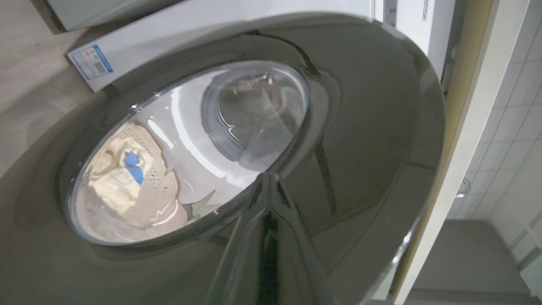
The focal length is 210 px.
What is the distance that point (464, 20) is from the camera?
0.978 ft

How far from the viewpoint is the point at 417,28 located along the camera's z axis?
31.5 centimetres

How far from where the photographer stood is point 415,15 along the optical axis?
30.5cm
